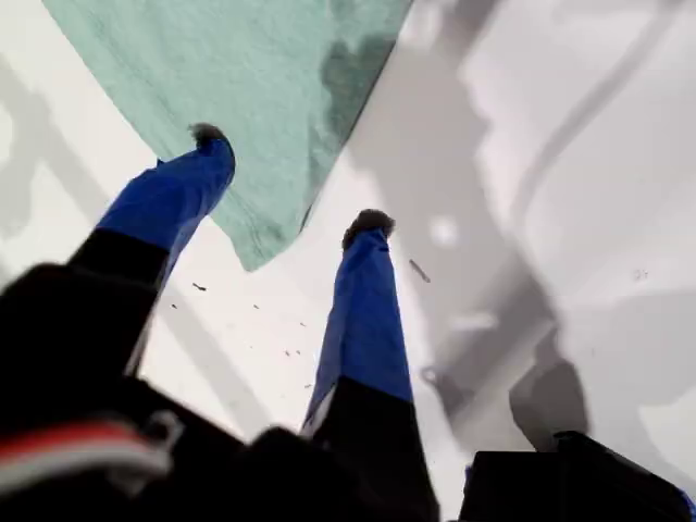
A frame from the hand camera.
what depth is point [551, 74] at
210mm

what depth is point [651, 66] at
193mm

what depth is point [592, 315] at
243mm

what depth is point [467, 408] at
297mm

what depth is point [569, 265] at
238mm

